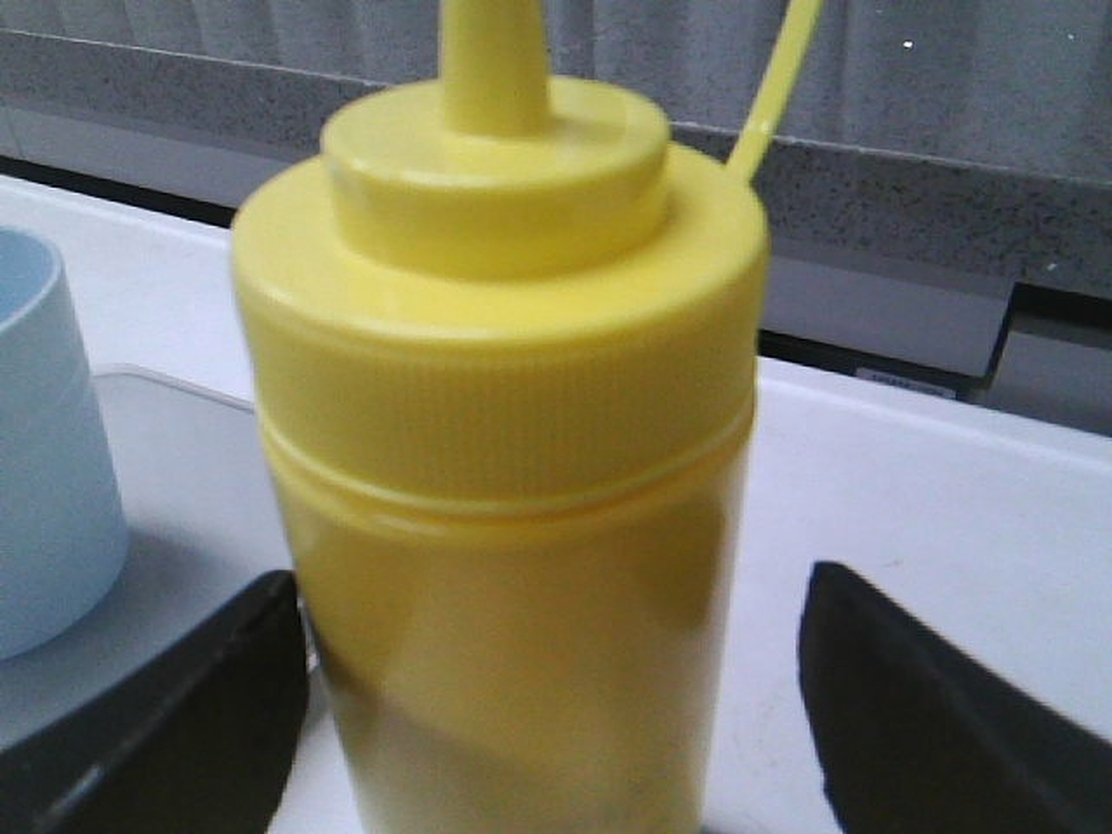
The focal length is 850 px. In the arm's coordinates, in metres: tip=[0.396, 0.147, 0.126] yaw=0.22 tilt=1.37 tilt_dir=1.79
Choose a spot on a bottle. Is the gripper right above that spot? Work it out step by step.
Bottle: pixel (506, 400)
Where the gripper would land: (572, 631)
Error right in the image ≈ -0.005 m
Error up in the image ≈ -0.015 m (measured in the arm's xy plane; from this camera angle, the point appears above the landing spot)
Image right, in the arm's axes = (cos(yaw), sin(yaw)) = (cos(0.22), sin(0.22)) = (0.976, 0.218)
Image up, in the arm's axes = (-sin(yaw), cos(yaw)) = (-0.218, 0.976)
Move = error right × image right + error up × image up = -0.005 × (0.976, 0.218) + (-0.015) × (-0.218, 0.976) = (-0.002, -0.016) m
New position = tip + move = (0.396, 0.147) + (-0.002, -0.016) = (0.394, 0.131) m
Length of the move = √((-0.002)² + (-0.016)²) = 0.016 m
Lined up (within 0.02 m)? 0.016 < 0.02, so yes
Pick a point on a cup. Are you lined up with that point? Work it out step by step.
Cup: pixel (44, 504)
Where the gripper would land: (572, 631)
Error right in the image ≈ -0.113 m
Error up in the image ≈ 0.063 m
Image right, in the arm's axes = (cos(yaw), sin(yaw)) = (cos(0.22), sin(0.22)) = (0.976, 0.218)
Image up, in the arm's axes = (-sin(yaw), cos(yaw)) = (-0.218, 0.976)
Move = error right × image right + error up × image up = -0.113 × (0.976, 0.218) + 0.063 × (-0.218, 0.976) = (-0.124, 0.037) m
New position = tip + move = (0.396, 0.147) + (-0.124, 0.037) = (0.272, 0.184) m
Length of the move = √((-0.124)² + 0.037²) = 0.129 m
Lined up (within 0.02 m)? 0.129 ≥ 0.02, so no
